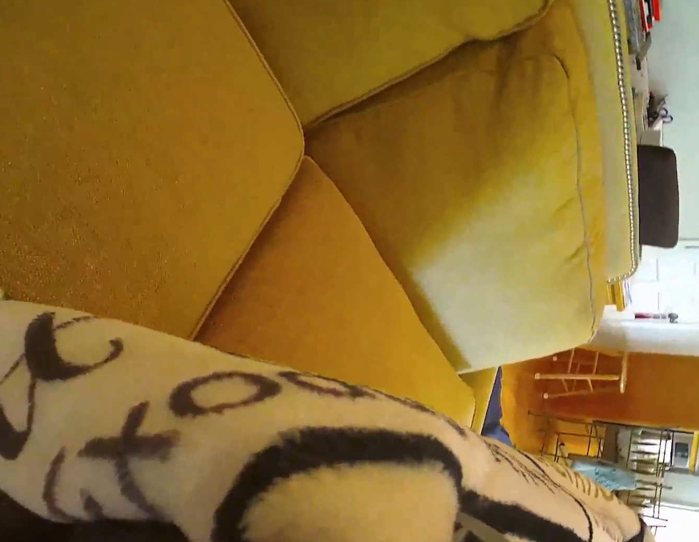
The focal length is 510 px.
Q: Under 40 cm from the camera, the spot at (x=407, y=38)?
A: no
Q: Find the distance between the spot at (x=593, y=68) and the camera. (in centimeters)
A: 76.6 cm
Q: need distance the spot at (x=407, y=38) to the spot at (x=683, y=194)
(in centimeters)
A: 249.4 cm
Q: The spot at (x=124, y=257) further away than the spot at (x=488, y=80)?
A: no
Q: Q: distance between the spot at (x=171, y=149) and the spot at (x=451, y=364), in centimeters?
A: 68.4 cm
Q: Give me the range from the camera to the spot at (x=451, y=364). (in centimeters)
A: 95.7 cm
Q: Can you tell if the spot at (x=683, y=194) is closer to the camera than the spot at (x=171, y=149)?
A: no
